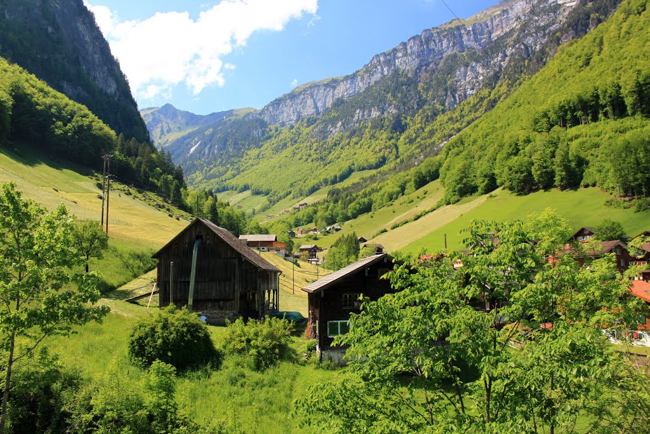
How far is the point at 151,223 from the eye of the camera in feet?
262

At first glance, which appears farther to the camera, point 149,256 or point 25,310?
point 149,256

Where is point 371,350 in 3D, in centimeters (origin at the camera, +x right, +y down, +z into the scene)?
(117, 339, 1029)

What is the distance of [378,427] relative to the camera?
9.00m

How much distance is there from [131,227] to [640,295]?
7064cm

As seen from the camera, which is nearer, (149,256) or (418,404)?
(418,404)

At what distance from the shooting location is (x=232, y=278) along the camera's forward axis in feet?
125

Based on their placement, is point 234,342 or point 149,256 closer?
point 234,342

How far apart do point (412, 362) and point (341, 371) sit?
2.60 meters

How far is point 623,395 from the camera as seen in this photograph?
10180mm

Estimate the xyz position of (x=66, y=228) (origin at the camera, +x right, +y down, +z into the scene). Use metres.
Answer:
(-9.26, 0.41, 14.48)

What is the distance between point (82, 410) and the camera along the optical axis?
17609mm

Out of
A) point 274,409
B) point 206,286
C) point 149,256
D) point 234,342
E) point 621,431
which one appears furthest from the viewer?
point 149,256

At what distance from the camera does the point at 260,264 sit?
39719 mm

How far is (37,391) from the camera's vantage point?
18.3 meters

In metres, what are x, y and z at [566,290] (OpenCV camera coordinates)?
(7.42, 2.26, 12.43)

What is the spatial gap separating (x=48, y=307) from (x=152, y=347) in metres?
11.4

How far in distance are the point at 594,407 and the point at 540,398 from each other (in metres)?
2.86

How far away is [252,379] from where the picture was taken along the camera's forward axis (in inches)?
976

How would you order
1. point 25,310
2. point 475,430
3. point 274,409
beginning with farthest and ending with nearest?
point 274,409, point 25,310, point 475,430

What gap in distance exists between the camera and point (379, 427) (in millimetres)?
8867

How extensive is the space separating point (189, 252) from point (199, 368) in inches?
617

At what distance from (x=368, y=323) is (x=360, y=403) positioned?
6.55 ft
